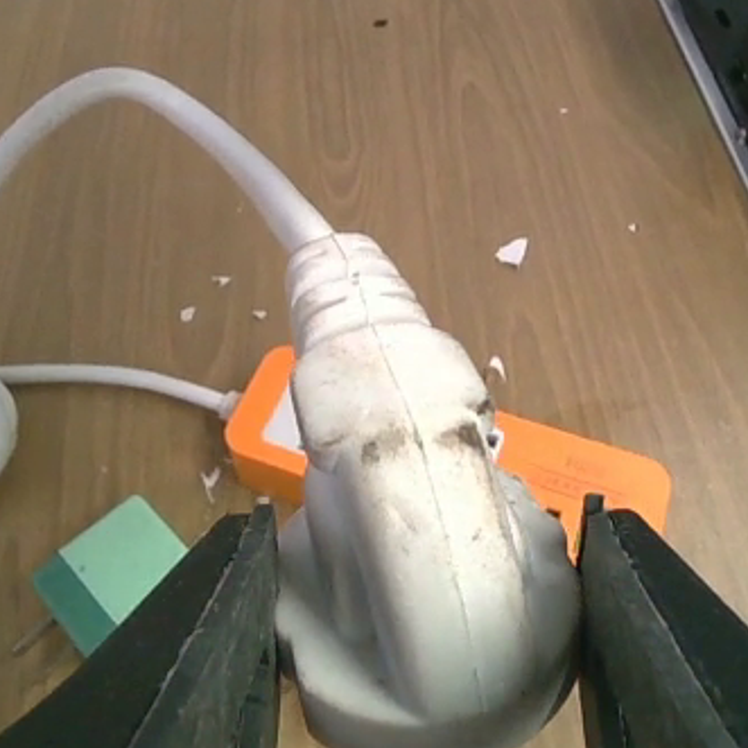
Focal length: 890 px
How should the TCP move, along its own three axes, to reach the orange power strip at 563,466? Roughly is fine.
Go 0.05 m to the right, 0.13 m down and 0.18 m forward.
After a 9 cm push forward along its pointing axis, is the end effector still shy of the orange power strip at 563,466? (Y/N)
Y
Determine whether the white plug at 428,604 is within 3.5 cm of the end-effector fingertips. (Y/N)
Y
